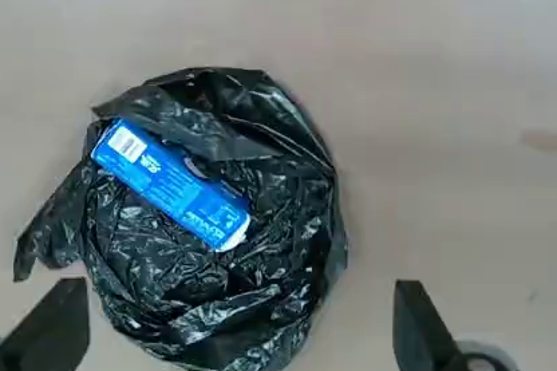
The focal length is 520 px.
Is the blue packet skinnier than 3.6 cm? (yes/no) No
To move the black bag at [220, 314] onto the spot where the blue packet at [205, 206] is, which way and how far in camera left/right, up/down and forward/back? Answer in cm. Use signs: + is left and down and forward. 1.0, -14.0, -6.2
